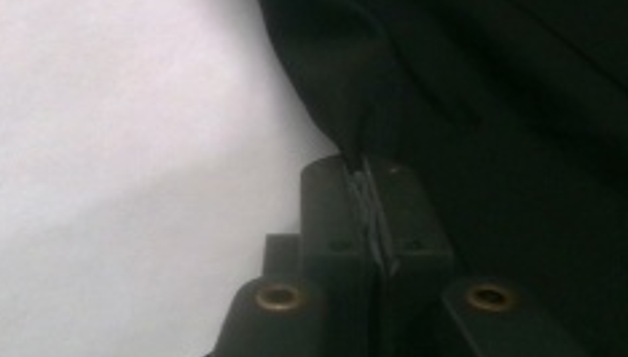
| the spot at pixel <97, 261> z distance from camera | 11 centimetres |
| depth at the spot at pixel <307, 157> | 12 centimetres |
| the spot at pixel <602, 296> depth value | 12 centimetres |
